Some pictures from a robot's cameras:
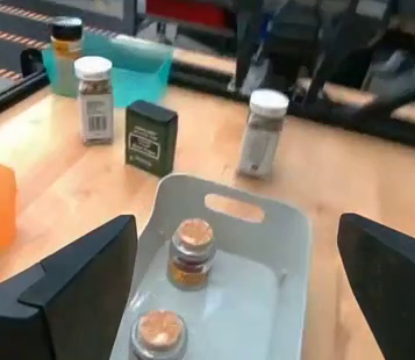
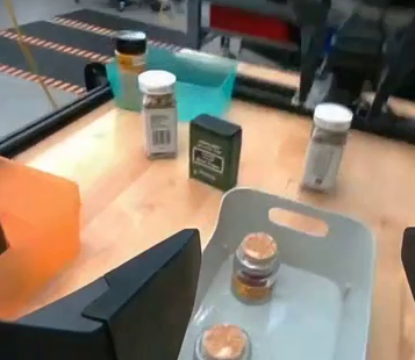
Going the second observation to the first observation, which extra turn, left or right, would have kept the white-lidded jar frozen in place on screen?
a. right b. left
b
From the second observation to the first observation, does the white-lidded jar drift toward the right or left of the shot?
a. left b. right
a
